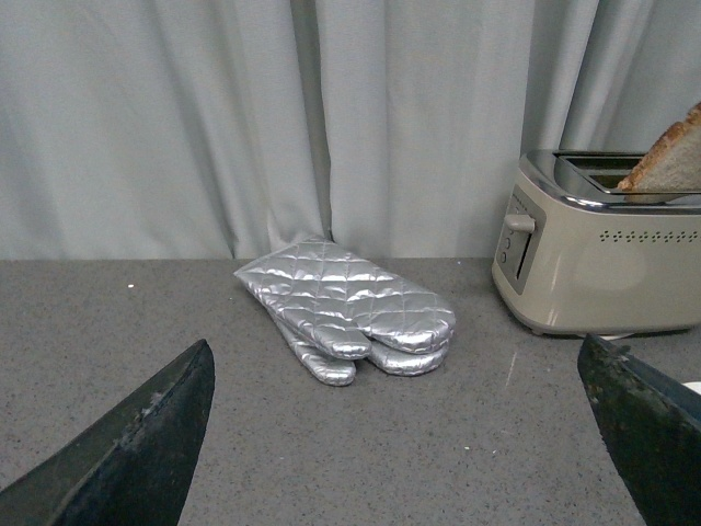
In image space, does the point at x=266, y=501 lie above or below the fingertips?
Below.

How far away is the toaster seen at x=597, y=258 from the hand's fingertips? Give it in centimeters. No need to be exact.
About 44 centimetres.

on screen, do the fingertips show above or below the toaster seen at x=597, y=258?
Below.

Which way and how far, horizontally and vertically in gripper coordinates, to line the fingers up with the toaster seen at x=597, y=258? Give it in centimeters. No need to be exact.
Right by 25 centimetres, down by 15 centimetres.

